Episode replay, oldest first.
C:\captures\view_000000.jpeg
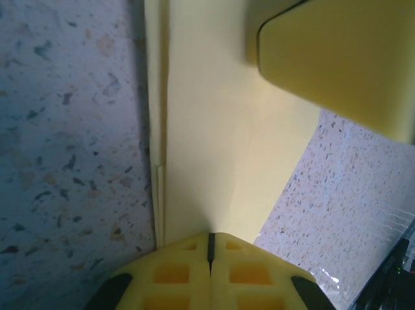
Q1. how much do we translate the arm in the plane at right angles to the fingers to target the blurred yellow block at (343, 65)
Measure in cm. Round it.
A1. 3 cm right, then 7 cm up

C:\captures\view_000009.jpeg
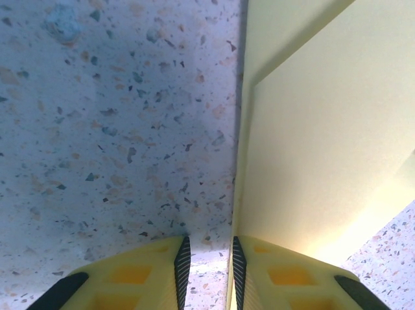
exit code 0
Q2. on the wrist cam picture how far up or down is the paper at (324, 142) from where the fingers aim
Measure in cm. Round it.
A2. 4 cm up

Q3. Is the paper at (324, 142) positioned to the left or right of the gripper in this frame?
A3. right

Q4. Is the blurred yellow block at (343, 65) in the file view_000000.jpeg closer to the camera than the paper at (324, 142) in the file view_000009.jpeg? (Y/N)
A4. Y

